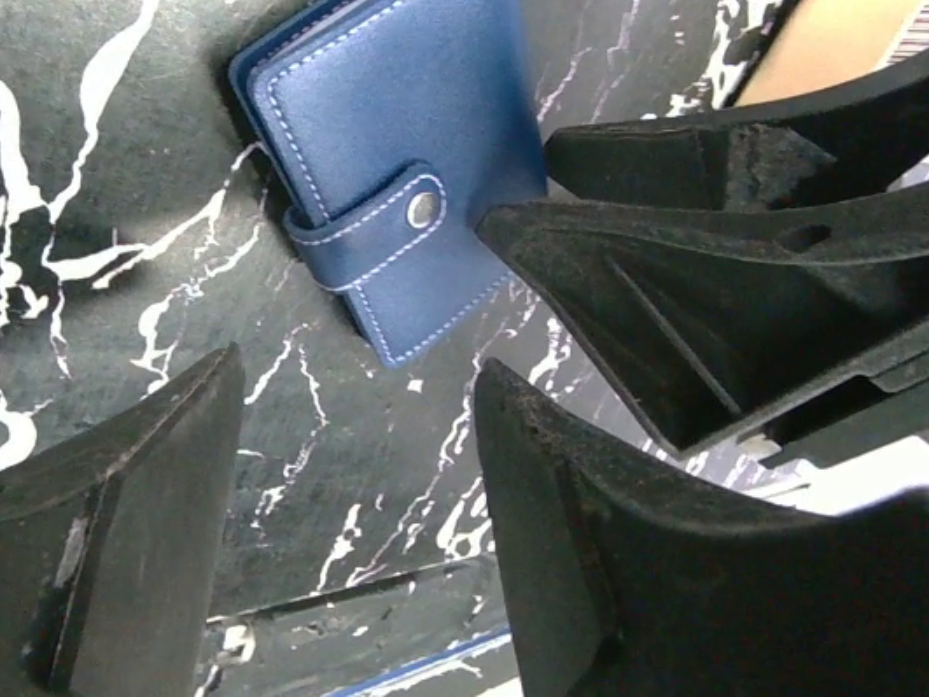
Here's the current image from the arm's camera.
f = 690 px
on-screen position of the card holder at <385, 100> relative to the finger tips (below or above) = above
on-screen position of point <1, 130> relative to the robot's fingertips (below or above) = above
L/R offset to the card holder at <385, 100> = 0.6cm right
